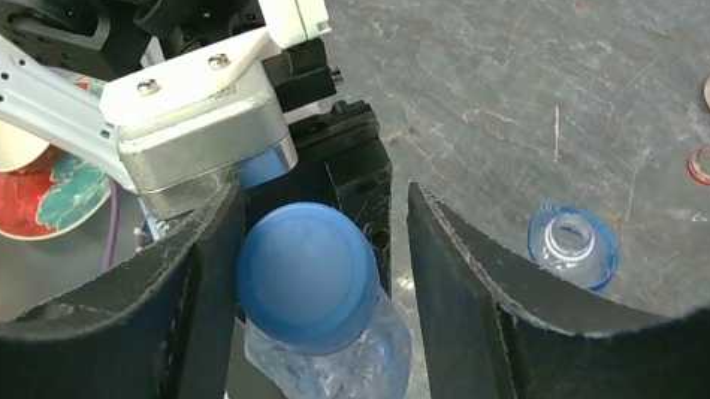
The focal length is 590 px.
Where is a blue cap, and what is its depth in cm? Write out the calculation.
Location: (308, 281)
Opposite edges: (244, 244), (374, 308)
Size in pixels = sqrt((374 - 244)^2 + (308 - 244)^2) = 145 px
True size ≈ 3.3 cm
Distance from the camera = focal length * true size / size in pixels = 590 * 3.3 / 145 = 13.4 cm
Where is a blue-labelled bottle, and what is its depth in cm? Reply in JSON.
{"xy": [328, 336], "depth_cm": 12.5}
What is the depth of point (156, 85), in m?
0.155
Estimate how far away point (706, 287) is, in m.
0.530
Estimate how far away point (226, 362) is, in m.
0.121
